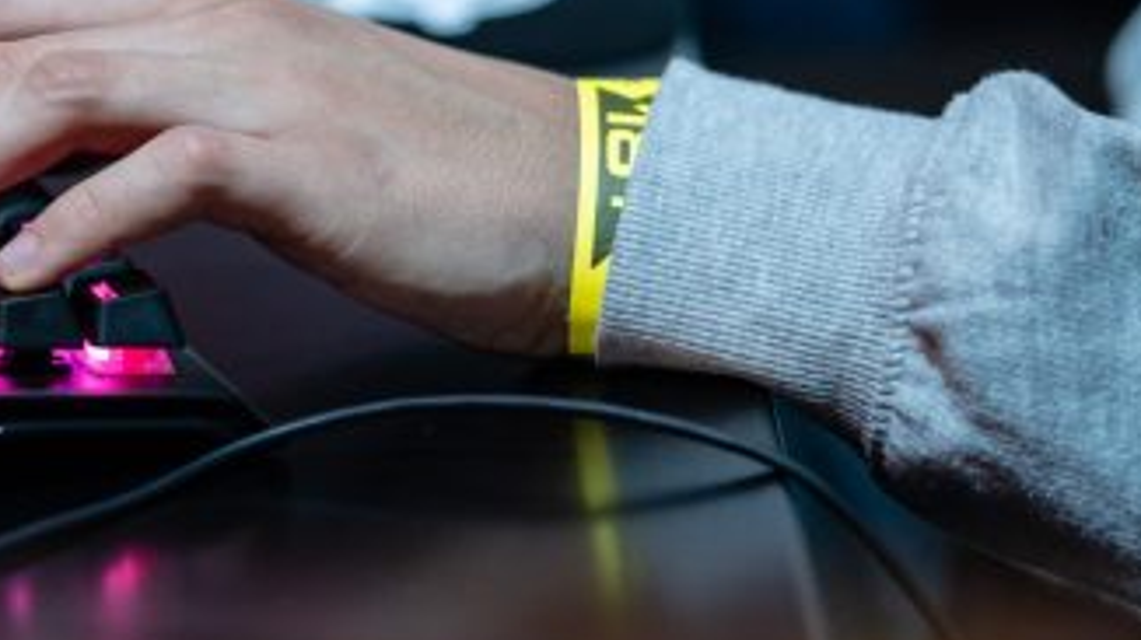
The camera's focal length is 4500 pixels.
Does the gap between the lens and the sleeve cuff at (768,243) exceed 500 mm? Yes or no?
Yes.
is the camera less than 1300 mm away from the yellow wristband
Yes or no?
Yes.
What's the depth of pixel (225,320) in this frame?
Its depth is about 1033 mm.
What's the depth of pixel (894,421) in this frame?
Pixel (894,421) sits about 967 mm away.
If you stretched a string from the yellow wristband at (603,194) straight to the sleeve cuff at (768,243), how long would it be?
It's about 38 mm.
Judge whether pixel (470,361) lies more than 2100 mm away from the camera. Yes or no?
No.
